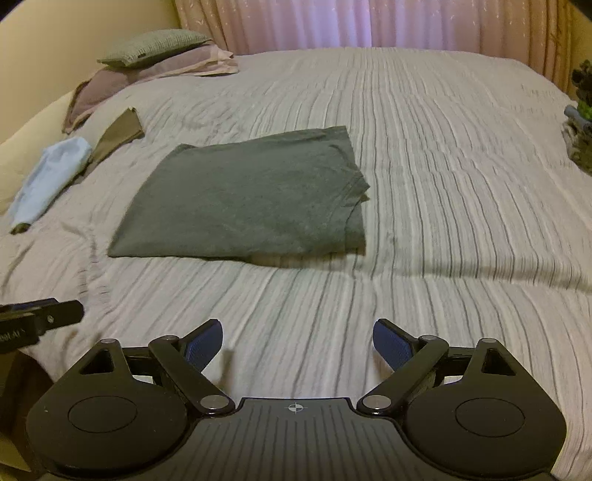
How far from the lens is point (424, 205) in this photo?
26.0 cm

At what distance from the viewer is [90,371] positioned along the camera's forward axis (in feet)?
0.215

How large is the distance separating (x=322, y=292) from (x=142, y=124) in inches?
23.98

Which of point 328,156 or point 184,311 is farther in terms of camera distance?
point 328,156

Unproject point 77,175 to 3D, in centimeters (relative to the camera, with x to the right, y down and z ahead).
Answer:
(-55.5, -22.1, 53.9)

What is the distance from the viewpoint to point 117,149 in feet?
1.712

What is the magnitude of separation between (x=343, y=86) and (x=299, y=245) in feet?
1.768

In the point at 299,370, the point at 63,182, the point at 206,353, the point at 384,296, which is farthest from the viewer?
the point at 63,182

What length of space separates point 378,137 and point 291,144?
0.138 meters

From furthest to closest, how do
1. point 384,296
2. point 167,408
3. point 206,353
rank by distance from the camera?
1. point 384,296
2. point 206,353
3. point 167,408

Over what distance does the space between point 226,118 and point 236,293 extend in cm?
47.3

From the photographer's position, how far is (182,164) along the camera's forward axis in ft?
1.206

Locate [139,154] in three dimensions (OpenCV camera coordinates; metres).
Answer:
(-0.305, -0.215, 0.471)

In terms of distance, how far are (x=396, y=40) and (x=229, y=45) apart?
106.1cm

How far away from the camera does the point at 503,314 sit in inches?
6.32

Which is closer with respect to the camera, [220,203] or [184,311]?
[184,311]

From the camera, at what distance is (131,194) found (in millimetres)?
373

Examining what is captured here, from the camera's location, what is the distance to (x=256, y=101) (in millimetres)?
582

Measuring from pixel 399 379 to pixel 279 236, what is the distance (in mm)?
193

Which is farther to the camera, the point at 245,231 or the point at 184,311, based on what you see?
the point at 245,231

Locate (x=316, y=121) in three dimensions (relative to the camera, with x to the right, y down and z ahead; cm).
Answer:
(4.6, -24.5, 44.4)

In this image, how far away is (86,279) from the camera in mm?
266

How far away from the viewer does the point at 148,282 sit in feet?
0.807
